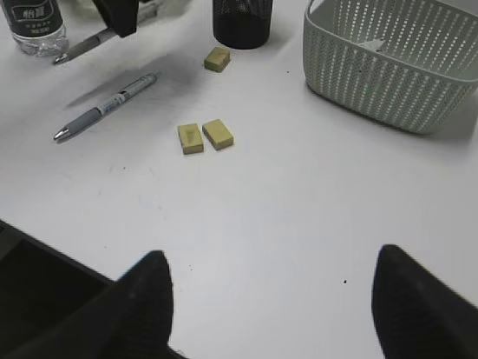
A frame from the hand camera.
Pushing the basket @ (397, 61) rightward: does that bring it nearer the image centre?
Answer: No
Camera's-eye view: which sideways move, right or left, would risk hitting the yellow-brown eraser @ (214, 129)?
Answer: Left
